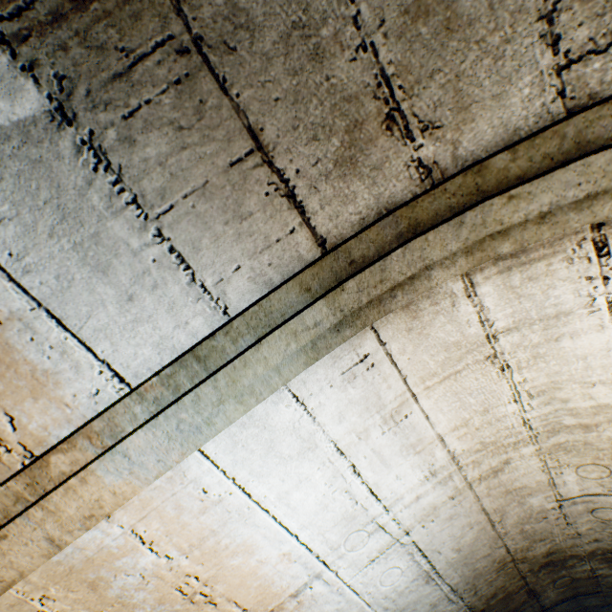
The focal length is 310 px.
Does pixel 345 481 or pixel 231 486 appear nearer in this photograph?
pixel 231 486

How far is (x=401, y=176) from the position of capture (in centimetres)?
81

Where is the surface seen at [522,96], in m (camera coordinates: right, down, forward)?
(0.49, -0.47, 0.69)

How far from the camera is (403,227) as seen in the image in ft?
2.75

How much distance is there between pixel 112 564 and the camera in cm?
98

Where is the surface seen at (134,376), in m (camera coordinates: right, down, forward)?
(-0.48, 0.19, 0.85)

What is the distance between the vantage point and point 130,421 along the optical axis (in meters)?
0.84

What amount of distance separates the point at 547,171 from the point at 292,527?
1.36 meters

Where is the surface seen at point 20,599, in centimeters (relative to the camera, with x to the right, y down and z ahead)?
(-87, 89, 93)

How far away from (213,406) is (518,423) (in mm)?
1147

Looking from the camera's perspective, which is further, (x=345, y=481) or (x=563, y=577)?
(x=563, y=577)

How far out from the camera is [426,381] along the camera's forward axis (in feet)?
3.57

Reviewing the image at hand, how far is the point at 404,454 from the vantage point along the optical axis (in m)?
1.19

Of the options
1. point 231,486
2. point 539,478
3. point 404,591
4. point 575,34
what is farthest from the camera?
point 404,591

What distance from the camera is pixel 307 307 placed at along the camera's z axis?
862 millimetres

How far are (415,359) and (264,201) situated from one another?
710 mm

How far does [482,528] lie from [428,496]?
415 mm

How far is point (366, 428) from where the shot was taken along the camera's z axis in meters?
1.11

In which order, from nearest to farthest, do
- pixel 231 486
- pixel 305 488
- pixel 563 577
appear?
pixel 231 486 → pixel 305 488 → pixel 563 577

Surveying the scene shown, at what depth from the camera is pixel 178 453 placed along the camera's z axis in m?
0.90

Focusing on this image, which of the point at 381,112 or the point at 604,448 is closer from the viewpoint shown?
the point at 381,112

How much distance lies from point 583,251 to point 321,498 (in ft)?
3.78

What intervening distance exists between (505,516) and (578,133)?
62.6 inches
